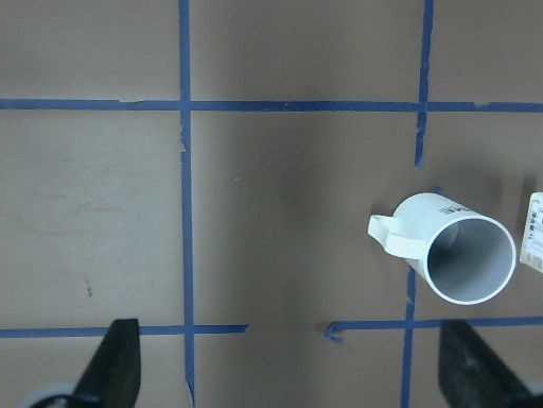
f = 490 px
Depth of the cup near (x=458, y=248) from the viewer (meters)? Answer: 0.511 meters
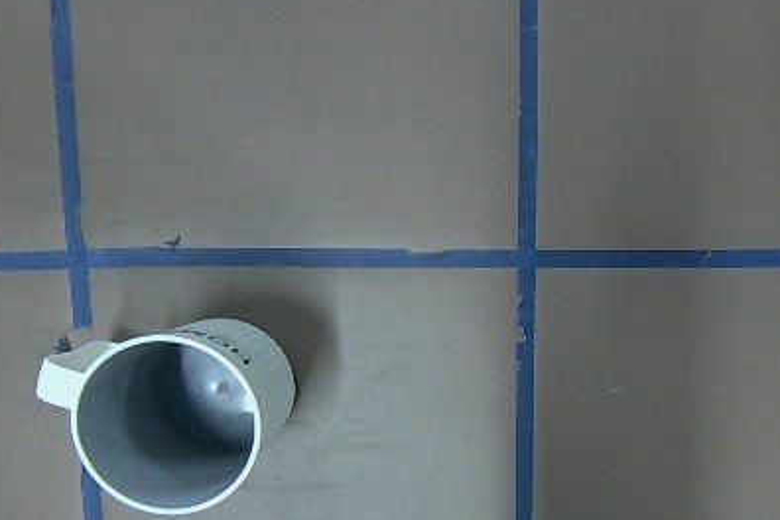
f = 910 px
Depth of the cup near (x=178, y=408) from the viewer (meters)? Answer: 0.501 meters
